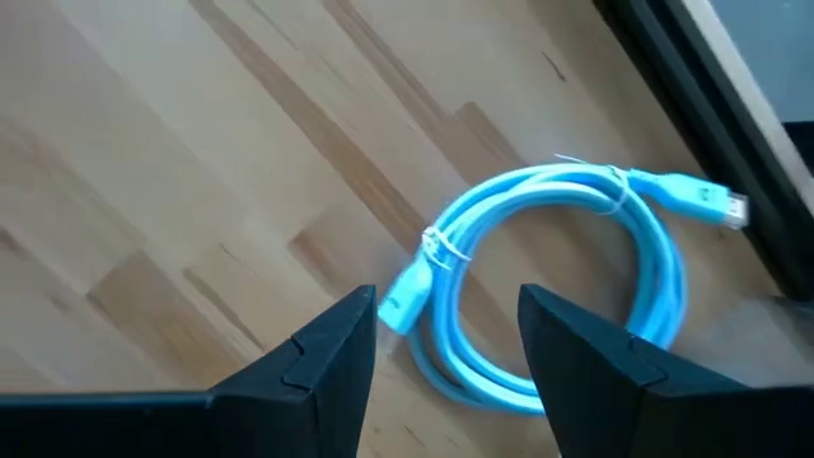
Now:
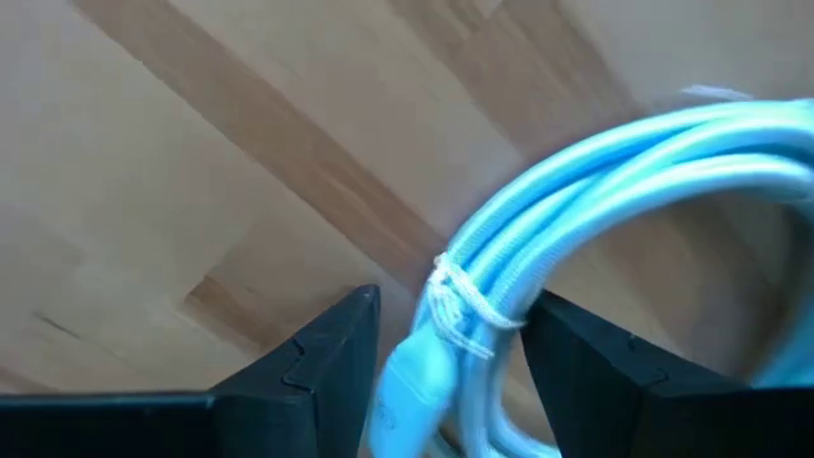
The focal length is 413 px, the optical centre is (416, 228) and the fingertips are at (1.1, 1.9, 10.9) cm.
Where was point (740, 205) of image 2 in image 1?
[590, 219]
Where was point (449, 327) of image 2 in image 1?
[432, 256]
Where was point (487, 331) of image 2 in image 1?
[451, 258]
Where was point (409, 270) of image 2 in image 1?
[409, 242]
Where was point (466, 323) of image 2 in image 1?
[440, 255]
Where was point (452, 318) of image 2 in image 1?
[434, 252]
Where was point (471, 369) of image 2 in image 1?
[440, 281]
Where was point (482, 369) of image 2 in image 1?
[447, 280]
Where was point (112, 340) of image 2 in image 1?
[249, 262]
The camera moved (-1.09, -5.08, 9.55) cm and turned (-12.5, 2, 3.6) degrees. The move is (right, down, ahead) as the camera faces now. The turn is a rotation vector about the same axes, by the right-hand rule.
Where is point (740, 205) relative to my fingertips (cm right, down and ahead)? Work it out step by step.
Match in image 1: (590, 219)
Lens distortion: small
Without the rotation = (590, 219) rotated by (12.5, -2, -3.6) degrees = (575, 117)
Parallax in x = 575 - 740 = -165 px
Pixels from centre = 575 - 416 = 159 px
Depth = (focal length * move right - pixels from centre * move ahead) / parallax = (413 * (-1.09) - 159 * 9.55) / (-165) = (-450.17 - 1518.45) / (-165) = -1968.62 / (-165) = 11.9 cm
Right of the camera ~ 9.5 cm
Down from the camera ~ -0.7 cm
Offset = (right, down, depth) - fingertips = (9.5, -0.7, 11.9) - (1.1, 1.9, 10.9) = (8.4, -2.6, 1.0) cm
Between the fingers? no
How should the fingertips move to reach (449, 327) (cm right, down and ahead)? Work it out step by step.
Match in image 1: (432, 256)
Lens distortion: small
Without the rotation = (432, 256) rotated by (12.5, -2, -3.6) degrees = (416, 165)
Parallax in y = 165 - 327 = -162 px
Pixels from centre = 165 - 228 = -63 px
Depth = (focal length * move down - pixels from centre * move ahead) / parallax = (413 * (-5.08) - (-63) * 9.55) / (-162) = (-2098.04 - (-601.65)) / (-162) = -1496.39 / (-162) = 9.2 cm
Right of the camera = (x - centre x) * depth / focal length = (449 - 416) * 9.2 / 413 = 0.7 cm
Down from the camera = (y - centre y) * depth / focal length = (327 - 228) * 9.2 / 413 = 2.2 cm
Offset = (right, down, depth) - fingertips = (0.7, 2.2, 9.2) - (1.1, 1.9, 10.9) = (-0.4, 0.3, -1.7) cm
Between the fingers? yes
